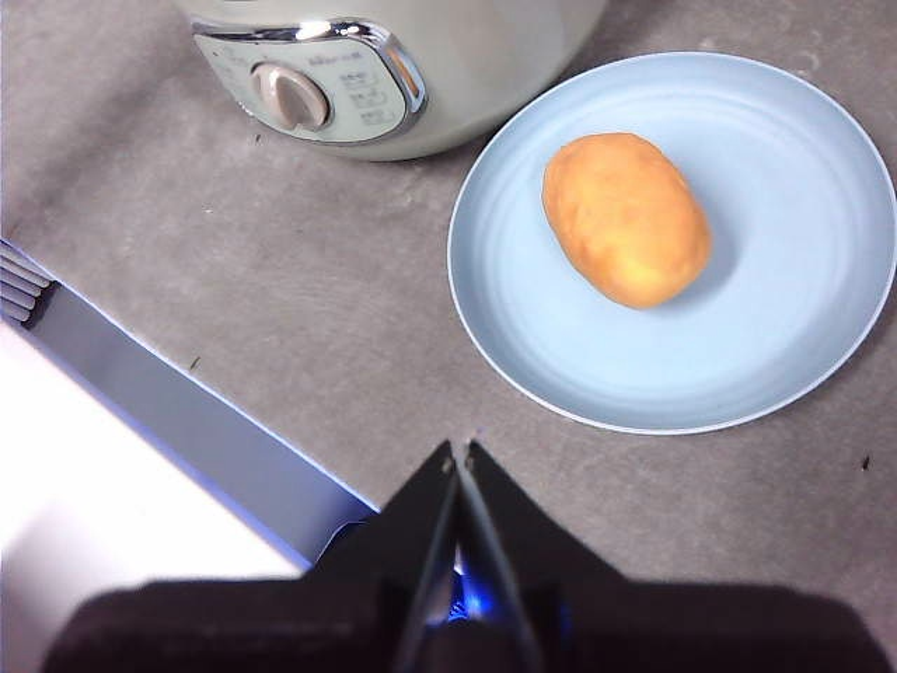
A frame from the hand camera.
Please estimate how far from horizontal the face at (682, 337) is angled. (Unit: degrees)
1
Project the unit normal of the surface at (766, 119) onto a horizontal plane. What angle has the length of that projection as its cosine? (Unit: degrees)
61
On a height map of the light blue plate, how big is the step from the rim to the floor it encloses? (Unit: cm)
2
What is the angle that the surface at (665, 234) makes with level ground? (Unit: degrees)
24
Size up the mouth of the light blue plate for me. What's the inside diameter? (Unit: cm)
19
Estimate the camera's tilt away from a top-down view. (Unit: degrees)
27
